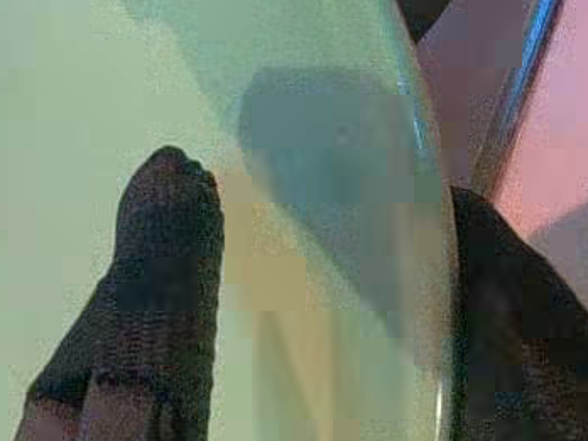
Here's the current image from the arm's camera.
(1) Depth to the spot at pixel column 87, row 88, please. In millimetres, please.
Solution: Approximately 160 millimetres.
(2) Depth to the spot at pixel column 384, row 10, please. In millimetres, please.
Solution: Approximately 77 millimetres.
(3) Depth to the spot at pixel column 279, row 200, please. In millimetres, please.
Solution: Approximately 107 millimetres.
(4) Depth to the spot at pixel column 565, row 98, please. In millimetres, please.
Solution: Approximately 149 millimetres.
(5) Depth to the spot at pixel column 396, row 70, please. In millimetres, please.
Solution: Approximately 76 millimetres.
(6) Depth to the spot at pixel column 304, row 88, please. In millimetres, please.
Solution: Approximately 94 millimetres.
